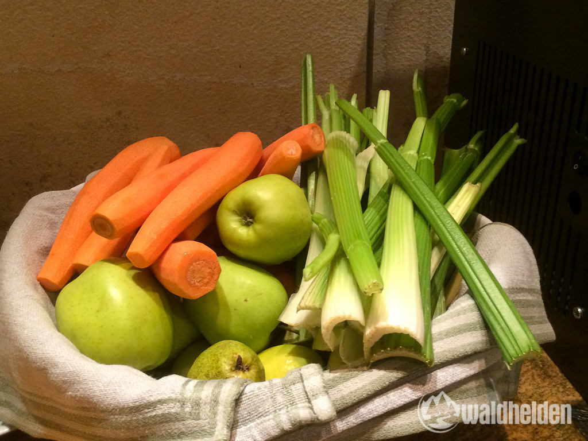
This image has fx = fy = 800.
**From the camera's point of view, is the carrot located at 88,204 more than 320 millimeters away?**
Yes.

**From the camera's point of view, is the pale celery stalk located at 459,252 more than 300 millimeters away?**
Yes.

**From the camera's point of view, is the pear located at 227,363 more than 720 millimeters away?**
No.

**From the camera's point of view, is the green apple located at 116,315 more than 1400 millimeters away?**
No.

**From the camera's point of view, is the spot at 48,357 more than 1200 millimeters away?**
No.

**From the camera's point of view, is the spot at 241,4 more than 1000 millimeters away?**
No.

